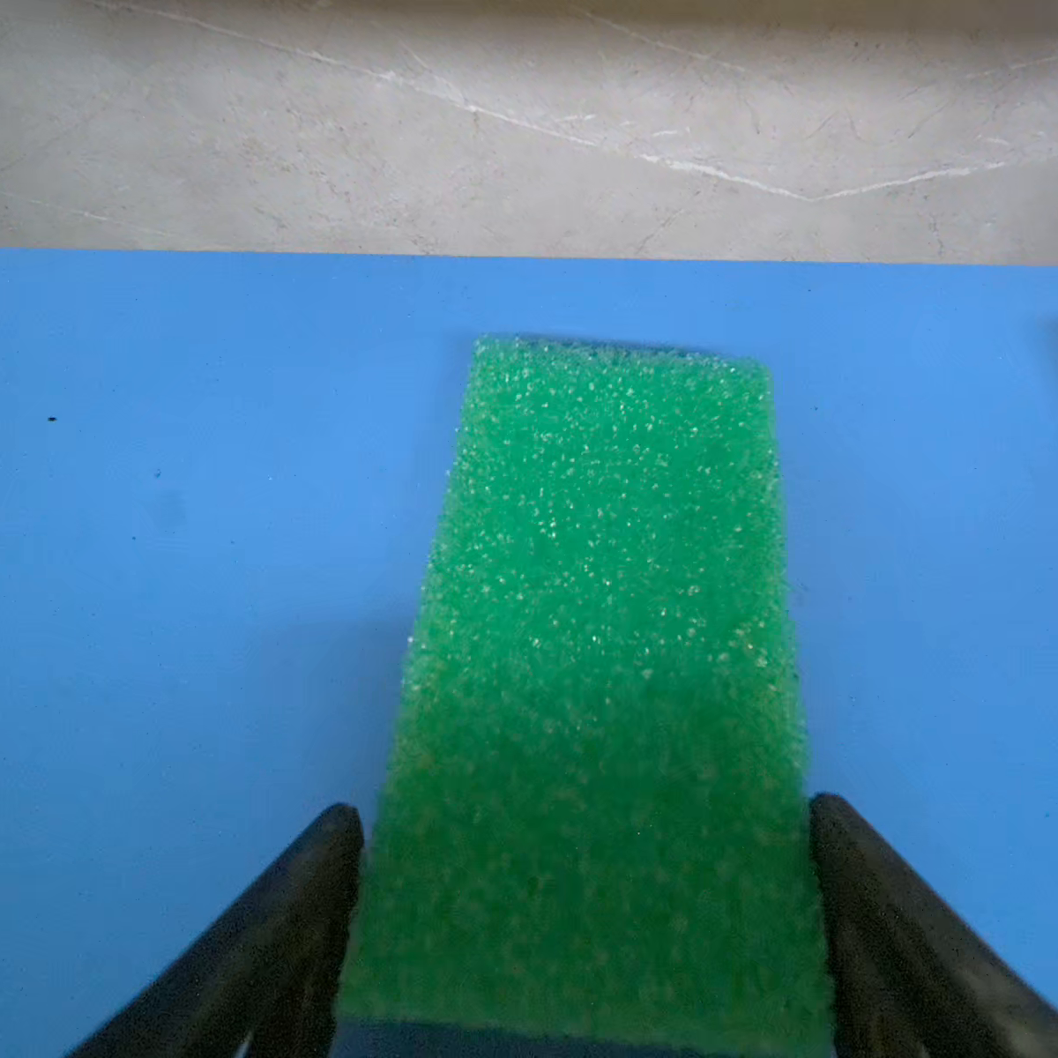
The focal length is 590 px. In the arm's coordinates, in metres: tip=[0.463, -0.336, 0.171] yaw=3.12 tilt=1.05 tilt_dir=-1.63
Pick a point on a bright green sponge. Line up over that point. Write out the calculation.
Bright green sponge: at (599, 659)
Spot straight below the gripper: (582, 841)
Offset right in the image ≈ 0.002 m
Offset up in the image ≈ 0.023 m
Image right, in the arm's axes = (cos(yaw), sin(yaw)) = (cos(3.12), sin(3.12)) = (-1.000, 0.022)
Image up, in the arm's axes = (-sin(yaw), cos(yaw)) = (-0.022, -1.000)
Move = offset right × image right + offset up × image up = 0.002 × (-1.000, 0.022) + 0.023 × (-0.022, -1.000) = (-0.003, -0.023) m
New position = tip + move = (0.463, -0.336) + (-0.003, -0.023) = (0.460, -0.359) m
Distance to move = √((-0.003)² + (-0.023)²) = 0.023 m
Lined up to begin with (within 0.02 m)? 0.023 ≥ 0.02, so no
